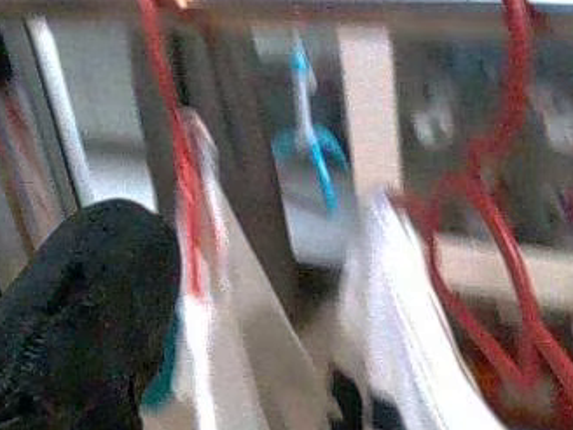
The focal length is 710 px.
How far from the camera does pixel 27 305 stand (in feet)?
0.245

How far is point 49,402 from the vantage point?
0.068 metres

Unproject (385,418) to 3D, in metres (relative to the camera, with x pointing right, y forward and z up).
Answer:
(0.052, 0.373, -0.106)

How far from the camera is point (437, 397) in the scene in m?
0.289

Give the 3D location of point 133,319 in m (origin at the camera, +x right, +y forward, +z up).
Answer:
(-0.018, 0.087, -0.012)

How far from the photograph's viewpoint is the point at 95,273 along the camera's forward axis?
0.082 metres

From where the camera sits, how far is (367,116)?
841 mm

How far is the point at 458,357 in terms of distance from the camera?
28.8 centimetres

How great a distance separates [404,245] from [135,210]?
23.2 cm

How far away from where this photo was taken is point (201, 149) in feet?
1.035

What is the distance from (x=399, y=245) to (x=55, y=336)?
257mm

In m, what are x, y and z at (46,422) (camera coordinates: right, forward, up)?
(-0.021, 0.067, -0.019)

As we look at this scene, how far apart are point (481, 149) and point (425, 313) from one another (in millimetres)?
102

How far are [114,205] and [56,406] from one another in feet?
0.110

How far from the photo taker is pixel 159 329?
0.315 ft

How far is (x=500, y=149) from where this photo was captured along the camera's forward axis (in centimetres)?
21.8
